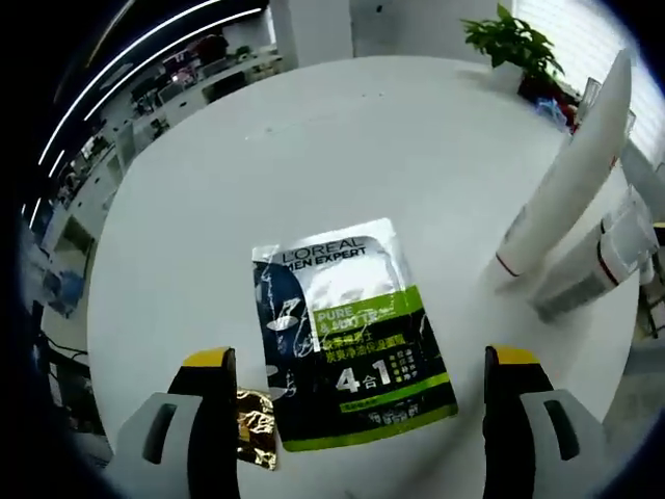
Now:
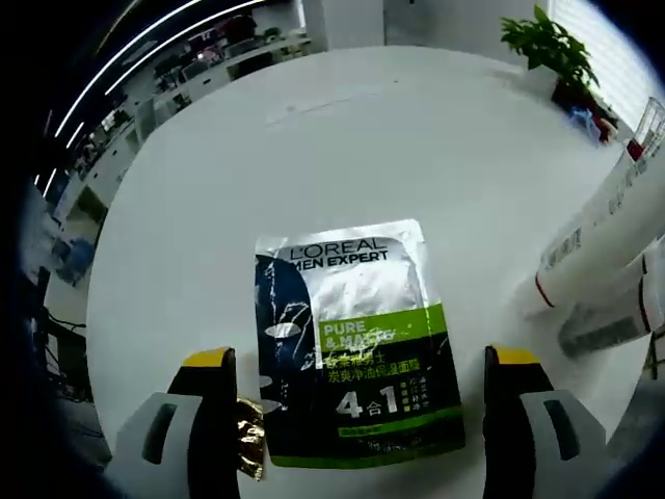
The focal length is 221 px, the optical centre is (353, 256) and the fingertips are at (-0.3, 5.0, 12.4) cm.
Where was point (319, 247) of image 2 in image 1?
[307, 250]
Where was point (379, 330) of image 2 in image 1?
[365, 313]
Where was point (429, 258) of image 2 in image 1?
[402, 249]
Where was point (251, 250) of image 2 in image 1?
[246, 257]
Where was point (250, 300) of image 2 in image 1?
[251, 302]
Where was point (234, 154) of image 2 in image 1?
[221, 174]
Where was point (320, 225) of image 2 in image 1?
[305, 230]
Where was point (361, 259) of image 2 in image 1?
[343, 256]
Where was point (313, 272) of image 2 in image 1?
[303, 271]
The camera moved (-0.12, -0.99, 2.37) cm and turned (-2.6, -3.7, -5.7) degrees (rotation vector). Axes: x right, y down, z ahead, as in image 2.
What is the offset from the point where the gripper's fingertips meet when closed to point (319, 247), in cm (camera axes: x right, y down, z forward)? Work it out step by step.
In image 1: (307, 250)
Lens distortion: small
Without the rotation = (307, 250) rotated by (2.6, 3.7, 5.7) degrees = (323, 236)
Shift in y = 236 - 247 = -11 px
Pixels from centre = 236 - 256 = -20 px
Depth = (focal length * move down - pixels from centre * move ahead) / shift = (221 * (-0.99) - (-20) * 2.37) / (-11) = (-218.79 - (-47.4)) / (-11) = -171.39 / (-11) = 15.6 cm
Right of the camera = (x - centre x) * depth / focal length = (319 - 353) * 15.6 / 221 = -2.4 cm
Down from the camera = (y - centre y) * depth / focal length = (247 - 256) * 15.6 / 221 = -0.6 cm
Offset = (right, down, depth) - fingertips = (-2.4, -0.6, 15.6) - (-0.3, 5.0, 12.4) = (-2.1, -5.6, 3.2) cm
Is that point where the fingertips would close? no
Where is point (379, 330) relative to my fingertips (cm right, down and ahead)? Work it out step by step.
In image 1: (365, 313)
Lens distortion: small
Without the rotation = (365, 313) rotated by (2.6, 3.7, 5.7) degrees = (374, 304)
Shift in y = 304 - 330 = -26 px
Pixels from centre = 304 - 256 = 48 px
Depth = (focal length * move down - pixels from centre * move ahead) / shift = (221 * (-0.99) - 48 * 2.37) / (-26) = (-218.79 - 113.76) / (-26) = -332.55 / (-26) = 12.8 cm
Right of the camera: about 1.5 cm
Down from the camera: about 4.5 cm
Offset = (right, down, depth) - fingertips = (1.5, 4.5, 12.8) - (-0.3, 5.0, 12.4) = (1.8, -0.5, 0.4) cm
Is that point where the fingertips would close? yes
